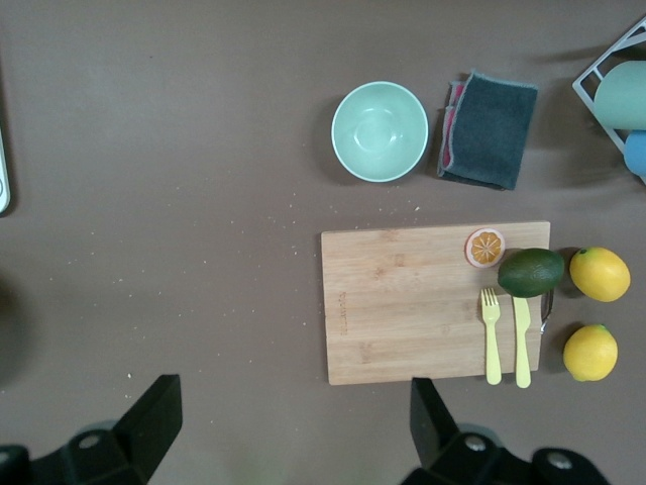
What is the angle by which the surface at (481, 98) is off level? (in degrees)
5 deg
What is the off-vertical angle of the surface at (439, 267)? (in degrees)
90 deg
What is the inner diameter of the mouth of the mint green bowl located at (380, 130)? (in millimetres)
110 mm
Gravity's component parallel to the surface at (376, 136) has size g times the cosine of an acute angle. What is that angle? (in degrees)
85 deg
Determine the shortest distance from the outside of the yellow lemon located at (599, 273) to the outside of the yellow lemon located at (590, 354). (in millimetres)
42 mm
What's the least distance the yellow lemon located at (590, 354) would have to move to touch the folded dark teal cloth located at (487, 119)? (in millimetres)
242 mm
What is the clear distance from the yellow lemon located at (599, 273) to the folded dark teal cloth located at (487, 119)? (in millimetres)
137 mm
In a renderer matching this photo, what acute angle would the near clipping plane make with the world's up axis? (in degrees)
78 deg
